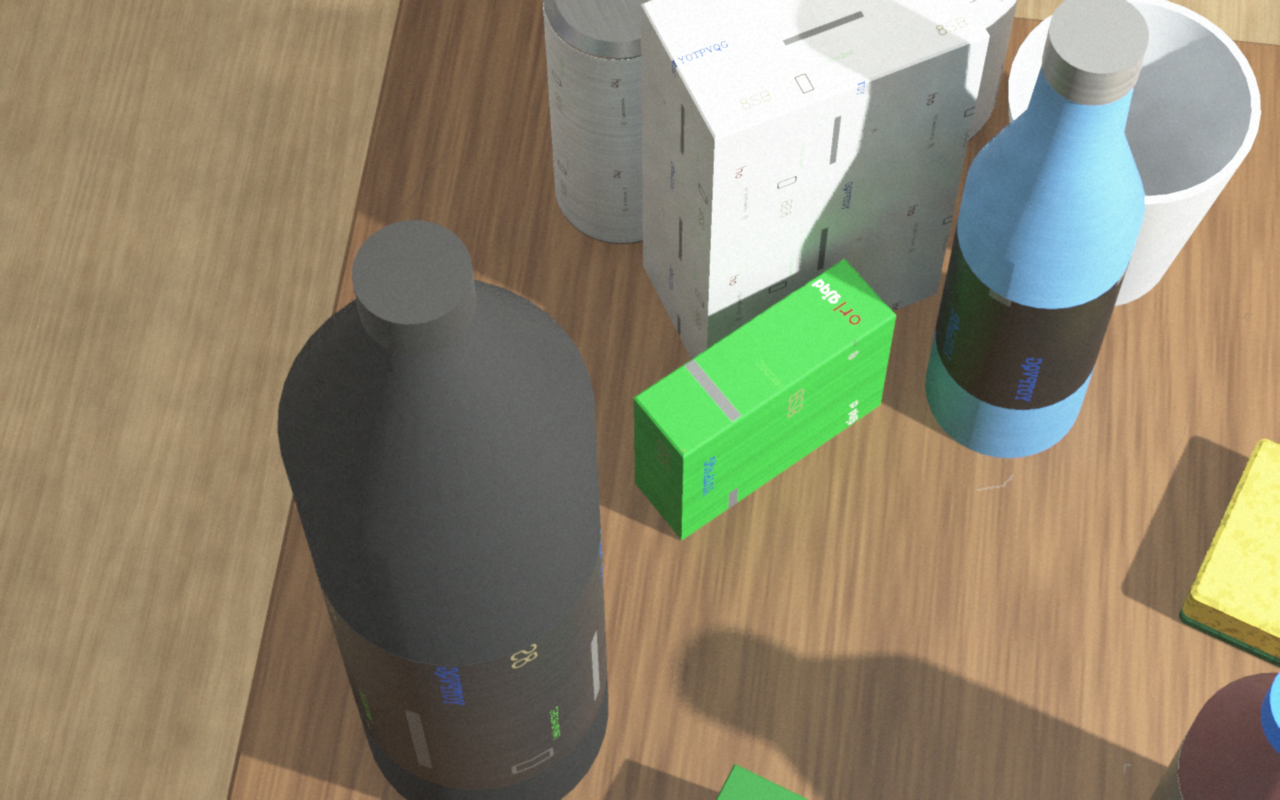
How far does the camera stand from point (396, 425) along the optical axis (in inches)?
25.47

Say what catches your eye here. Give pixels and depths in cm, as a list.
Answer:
- box [761,398]: 87.4 cm

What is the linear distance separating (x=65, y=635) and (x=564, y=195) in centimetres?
89.1

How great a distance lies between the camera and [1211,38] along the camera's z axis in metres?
0.914

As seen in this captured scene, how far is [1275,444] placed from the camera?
3.006 feet

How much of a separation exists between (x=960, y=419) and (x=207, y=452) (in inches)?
38.58

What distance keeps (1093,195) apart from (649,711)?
247 mm

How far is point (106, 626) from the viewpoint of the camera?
1.747 metres

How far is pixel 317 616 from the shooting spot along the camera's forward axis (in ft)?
3.000

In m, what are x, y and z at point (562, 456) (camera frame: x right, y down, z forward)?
(-0.021, 0.015, 0.676)

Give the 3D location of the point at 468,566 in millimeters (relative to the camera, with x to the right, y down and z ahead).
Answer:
(-47, 45, 678)

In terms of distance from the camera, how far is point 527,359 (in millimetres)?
662

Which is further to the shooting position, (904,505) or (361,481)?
(904,505)

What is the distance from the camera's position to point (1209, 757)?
758 millimetres

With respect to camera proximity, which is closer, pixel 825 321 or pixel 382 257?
pixel 382 257

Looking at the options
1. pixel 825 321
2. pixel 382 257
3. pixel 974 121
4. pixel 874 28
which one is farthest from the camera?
pixel 974 121

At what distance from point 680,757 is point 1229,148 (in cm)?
29.9

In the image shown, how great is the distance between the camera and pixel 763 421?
0.887 m
